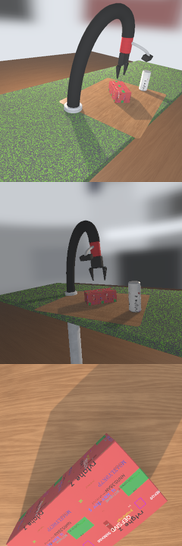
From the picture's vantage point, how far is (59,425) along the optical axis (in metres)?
0.240

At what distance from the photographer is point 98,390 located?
0.765 ft

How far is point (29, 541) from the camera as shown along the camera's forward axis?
201 mm

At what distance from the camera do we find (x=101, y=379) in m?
0.231

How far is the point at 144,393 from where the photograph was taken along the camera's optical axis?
23.6cm

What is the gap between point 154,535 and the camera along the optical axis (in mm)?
282

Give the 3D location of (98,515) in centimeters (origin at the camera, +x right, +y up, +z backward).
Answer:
(0.8, -6.2, -19.7)

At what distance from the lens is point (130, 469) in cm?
18.8

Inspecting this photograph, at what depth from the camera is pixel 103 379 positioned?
231 mm

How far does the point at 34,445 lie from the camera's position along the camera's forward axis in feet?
0.799
